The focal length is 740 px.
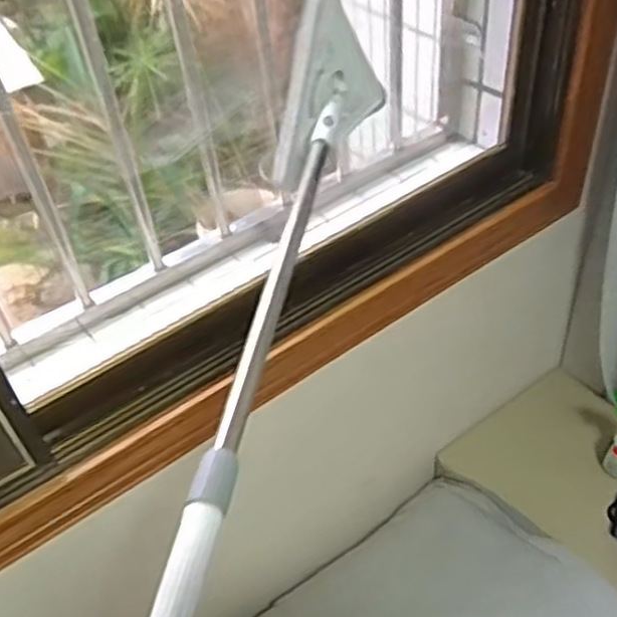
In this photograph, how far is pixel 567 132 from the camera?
1.245 m

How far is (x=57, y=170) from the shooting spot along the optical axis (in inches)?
102.94

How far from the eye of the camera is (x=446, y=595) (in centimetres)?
116.6

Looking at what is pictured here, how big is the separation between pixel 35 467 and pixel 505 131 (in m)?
0.888

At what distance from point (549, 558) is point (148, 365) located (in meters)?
0.766

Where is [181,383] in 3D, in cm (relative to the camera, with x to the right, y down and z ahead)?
(-17.2, 10.5, 101.7)

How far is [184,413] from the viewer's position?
1027 millimetres

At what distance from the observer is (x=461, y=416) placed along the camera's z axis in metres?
1.540

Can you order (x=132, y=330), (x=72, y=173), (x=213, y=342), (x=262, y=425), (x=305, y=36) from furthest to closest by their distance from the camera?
1. (x=72, y=173)
2. (x=262, y=425)
3. (x=132, y=330)
4. (x=213, y=342)
5. (x=305, y=36)

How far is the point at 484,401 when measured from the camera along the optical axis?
1548mm

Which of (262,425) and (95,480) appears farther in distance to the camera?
(262,425)

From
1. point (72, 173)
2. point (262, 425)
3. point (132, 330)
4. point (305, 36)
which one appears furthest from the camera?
point (72, 173)

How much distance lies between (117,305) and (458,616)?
0.734 meters

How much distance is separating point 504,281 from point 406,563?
0.610 m

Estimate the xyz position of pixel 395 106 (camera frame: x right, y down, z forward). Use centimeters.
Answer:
(15.0, -33.6, 131.7)

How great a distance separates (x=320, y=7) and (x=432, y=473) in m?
0.964

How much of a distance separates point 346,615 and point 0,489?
59.4cm

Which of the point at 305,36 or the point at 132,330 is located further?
the point at 132,330

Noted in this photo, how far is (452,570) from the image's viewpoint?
47.24 inches

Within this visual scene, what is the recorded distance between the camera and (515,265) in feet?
4.934

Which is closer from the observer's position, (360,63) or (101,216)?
(360,63)

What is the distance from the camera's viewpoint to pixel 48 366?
1.100 m

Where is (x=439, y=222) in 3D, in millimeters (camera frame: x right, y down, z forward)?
(221, -138, 1266)
